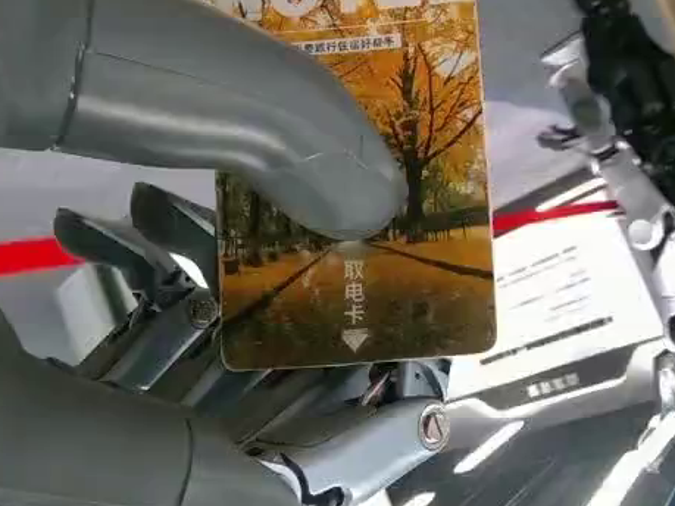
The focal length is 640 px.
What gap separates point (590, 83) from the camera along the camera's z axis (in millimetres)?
1700

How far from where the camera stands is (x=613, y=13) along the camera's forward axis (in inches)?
68.47

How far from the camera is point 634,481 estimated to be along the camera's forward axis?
341.5 cm

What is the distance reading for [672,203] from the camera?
1503mm

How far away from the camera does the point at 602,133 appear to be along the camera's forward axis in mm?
1564
